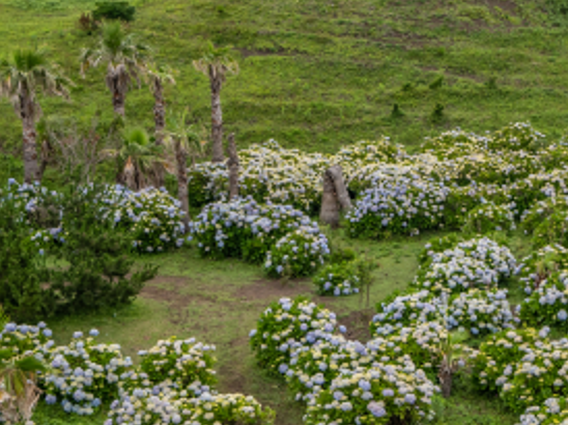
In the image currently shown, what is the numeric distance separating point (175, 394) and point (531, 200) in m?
12.5

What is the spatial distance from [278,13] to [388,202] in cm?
1935

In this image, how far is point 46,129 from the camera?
80.4 feet

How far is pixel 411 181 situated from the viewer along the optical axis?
849 inches

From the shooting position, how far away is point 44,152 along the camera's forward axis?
24.9 metres

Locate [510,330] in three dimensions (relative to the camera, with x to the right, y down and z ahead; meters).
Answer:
(3.69, 1.92, 12.44)

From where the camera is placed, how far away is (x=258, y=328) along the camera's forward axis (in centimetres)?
1432

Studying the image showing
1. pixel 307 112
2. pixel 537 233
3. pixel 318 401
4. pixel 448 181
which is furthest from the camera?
pixel 307 112

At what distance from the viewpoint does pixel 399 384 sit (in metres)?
10.8

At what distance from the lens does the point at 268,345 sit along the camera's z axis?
547 inches

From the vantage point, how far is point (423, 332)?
41.4 ft

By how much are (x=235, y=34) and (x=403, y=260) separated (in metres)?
19.8

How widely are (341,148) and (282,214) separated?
24.8ft

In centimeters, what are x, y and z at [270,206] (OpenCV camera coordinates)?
(-30, -18, 2038)

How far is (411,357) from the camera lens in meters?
12.3

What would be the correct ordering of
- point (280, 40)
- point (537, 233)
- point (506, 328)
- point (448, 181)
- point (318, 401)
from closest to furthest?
1. point (318, 401)
2. point (506, 328)
3. point (537, 233)
4. point (448, 181)
5. point (280, 40)

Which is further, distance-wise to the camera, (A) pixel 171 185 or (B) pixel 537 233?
(A) pixel 171 185

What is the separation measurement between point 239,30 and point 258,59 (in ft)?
9.92

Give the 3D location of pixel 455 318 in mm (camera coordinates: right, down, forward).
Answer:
(3099, 1905, 13933)

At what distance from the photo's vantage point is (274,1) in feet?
127

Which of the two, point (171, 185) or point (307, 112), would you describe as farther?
point (307, 112)

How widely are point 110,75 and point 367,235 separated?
855 centimetres

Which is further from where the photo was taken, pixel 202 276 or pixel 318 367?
pixel 202 276
